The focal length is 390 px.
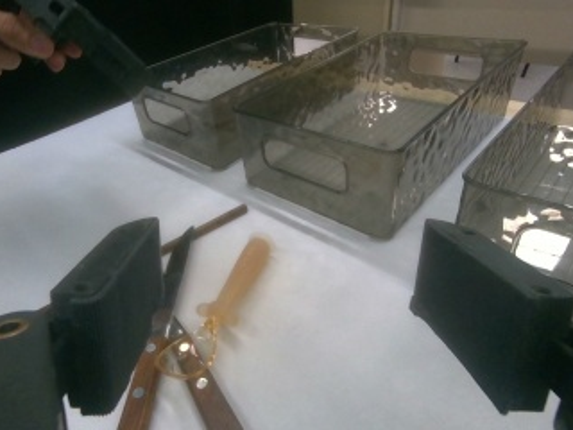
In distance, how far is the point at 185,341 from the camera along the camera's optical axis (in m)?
0.232

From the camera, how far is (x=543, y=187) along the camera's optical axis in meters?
0.335

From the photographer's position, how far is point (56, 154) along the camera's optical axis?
0.461 meters

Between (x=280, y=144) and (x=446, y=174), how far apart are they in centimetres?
14.8

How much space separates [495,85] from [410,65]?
0.139m

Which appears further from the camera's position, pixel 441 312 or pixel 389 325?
pixel 389 325

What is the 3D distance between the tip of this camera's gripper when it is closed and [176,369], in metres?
0.152

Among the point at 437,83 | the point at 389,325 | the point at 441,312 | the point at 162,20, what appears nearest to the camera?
the point at 441,312

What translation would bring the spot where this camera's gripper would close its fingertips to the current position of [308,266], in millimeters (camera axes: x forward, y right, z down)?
(172, 16, 30)

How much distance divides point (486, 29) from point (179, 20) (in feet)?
2.384

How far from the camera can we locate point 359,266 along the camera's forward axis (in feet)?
0.925

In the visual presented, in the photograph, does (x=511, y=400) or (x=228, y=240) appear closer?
(x=511, y=400)

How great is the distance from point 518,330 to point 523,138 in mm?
288

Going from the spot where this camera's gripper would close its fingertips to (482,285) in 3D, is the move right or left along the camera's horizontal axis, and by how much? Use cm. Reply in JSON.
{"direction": "right", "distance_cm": 4.0}

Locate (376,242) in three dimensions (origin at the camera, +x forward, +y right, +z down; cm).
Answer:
(29.9, 6.7, 2.1)

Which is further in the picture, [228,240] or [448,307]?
[228,240]

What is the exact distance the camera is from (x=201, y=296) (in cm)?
26.9

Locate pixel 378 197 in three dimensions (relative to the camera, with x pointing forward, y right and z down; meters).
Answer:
(0.277, 0.063, -0.012)

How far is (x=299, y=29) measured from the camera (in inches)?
21.71

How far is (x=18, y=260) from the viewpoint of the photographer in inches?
12.28

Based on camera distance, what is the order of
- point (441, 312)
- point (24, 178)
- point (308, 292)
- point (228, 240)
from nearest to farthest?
point (441, 312) → point (308, 292) → point (228, 240) → point (24, 178)

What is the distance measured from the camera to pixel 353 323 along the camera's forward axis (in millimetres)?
244

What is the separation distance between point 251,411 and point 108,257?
0.532 feet

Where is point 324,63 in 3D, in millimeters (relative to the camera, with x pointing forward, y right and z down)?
(412, 39, -158)

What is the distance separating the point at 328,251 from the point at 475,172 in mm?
111

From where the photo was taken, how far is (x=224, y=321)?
0.801ft

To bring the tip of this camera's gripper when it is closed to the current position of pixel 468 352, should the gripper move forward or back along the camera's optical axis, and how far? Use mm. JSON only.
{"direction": "back", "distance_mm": 26}
